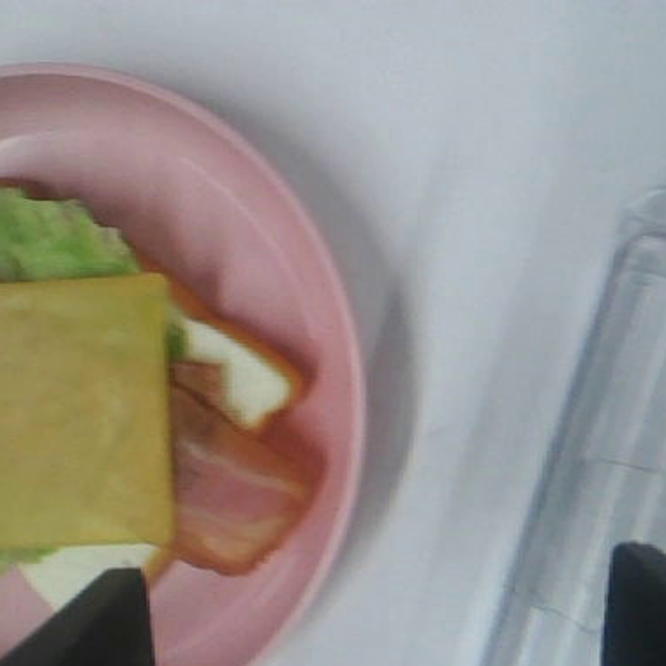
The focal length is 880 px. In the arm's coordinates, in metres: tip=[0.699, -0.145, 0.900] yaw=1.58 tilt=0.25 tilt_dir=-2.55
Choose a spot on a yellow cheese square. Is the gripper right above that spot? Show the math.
Yellow cheese square: pixel (30, 383)
Spot straight below the gripper: (418, 409)
Error right in the image ~ -0.111 m
Error up in the image ~ 0.010 m
Image right, in the arm's axes = (cos(yaw), sin(yaw)) = (cos(1.58), sin(1.58)) = (-0.009, 1.000)
Image up, in the arm's axes = (-sin(yaw), cos(yaw)) = (-1.000, -0.009)
Move = error right * image right + error up * image up = -0.111 * (-0.009, 1.000) + 0.010 * (-1.000, -0.009) = (-0.009, -0.111) m
Target = tip + move = (0.699, -0.145) + (-0.009, -0.111) = (0.690, -0.256) m
Length of the move = sqrt((-0.009)**2 + (-0.111)**2) = 0.111 m
Lined up (within 0.02 m)? 0.111 >= 0.02, so no
